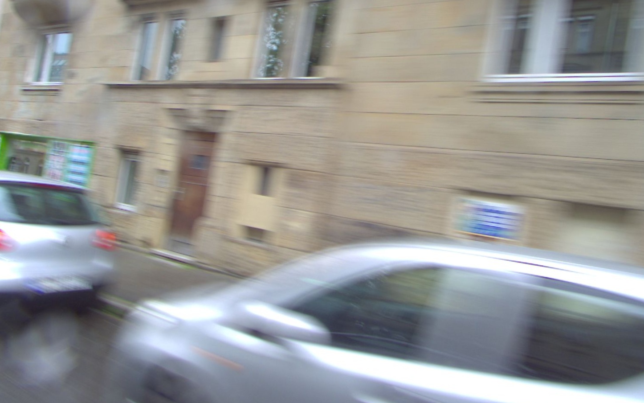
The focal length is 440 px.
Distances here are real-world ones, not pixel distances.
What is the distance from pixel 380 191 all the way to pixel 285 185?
1603mm

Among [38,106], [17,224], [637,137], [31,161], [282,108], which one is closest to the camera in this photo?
[17,224]

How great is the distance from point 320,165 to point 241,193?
65.7 inches

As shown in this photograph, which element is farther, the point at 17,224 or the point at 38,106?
the point at 38,106

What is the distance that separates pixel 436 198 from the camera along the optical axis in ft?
20.2

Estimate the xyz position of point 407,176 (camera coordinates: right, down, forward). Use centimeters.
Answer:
(123, -35, 640)

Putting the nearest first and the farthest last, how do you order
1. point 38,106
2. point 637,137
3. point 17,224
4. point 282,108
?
1. point 17,224
2. point 637,137
3. point 282,108
4. point 38,106

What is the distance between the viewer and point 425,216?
6.20 metres

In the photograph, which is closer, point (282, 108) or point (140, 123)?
point (282, 108)

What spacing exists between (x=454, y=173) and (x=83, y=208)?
183 inches

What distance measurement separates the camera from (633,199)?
16.7 feet

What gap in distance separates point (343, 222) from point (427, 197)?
1342 millimetres

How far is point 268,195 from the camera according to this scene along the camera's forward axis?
24.8 feet

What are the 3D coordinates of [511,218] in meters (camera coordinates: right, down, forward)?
(2.45, 0.21, 5.77)

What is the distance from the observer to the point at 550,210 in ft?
18.0

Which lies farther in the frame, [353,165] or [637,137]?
[353,165]

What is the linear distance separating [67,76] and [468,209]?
10.3 metres

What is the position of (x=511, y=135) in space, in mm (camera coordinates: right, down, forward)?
(2475, -832, 5837)

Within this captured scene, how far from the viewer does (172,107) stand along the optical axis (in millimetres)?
8731

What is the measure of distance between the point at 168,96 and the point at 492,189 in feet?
21.1

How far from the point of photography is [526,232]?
5.59 metres

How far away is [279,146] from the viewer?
7.36 meters

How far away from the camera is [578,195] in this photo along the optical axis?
17.5ft
